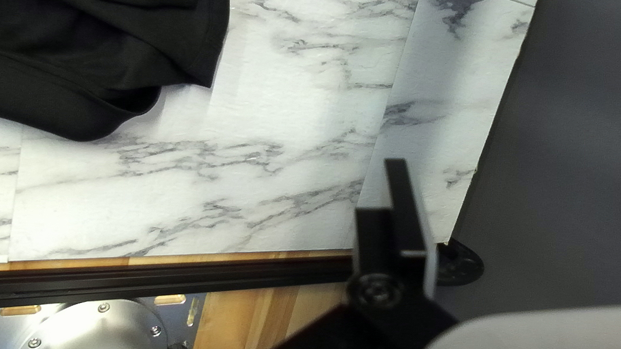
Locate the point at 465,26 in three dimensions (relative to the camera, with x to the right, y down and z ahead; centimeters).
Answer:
(15.1, -14.4, 58.3)

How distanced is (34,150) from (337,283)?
0.321 meters

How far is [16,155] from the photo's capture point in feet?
1.381

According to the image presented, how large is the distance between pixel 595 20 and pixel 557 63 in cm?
5.6

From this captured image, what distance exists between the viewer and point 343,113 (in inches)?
21.67

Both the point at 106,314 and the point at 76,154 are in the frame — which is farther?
the point at 106,314

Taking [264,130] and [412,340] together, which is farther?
[264,130]

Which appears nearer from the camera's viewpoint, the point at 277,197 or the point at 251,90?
the point at 251,90

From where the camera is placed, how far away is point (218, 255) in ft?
1.784

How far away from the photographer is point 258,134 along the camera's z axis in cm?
51.2

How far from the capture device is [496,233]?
686 millimetres

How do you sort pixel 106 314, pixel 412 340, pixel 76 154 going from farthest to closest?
1. pixel 106 314
2. pixel 76 154
3. pixel 412 340

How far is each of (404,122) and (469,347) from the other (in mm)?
530

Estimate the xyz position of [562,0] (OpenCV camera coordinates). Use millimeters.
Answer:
(260, -180, 618)

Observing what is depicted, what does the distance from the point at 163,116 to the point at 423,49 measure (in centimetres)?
25.4

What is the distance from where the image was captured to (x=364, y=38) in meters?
0.528

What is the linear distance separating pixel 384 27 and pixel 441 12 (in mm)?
65

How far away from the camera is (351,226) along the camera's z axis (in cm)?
61.4

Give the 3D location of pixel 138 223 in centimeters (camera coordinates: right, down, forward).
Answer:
(-13.7, 3.9, 48.9)

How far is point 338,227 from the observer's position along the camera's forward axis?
60.4 cm

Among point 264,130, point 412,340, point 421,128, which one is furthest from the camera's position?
point 421,128

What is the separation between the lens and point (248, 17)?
18.33 inches

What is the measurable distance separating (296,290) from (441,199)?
18.9 centimetres
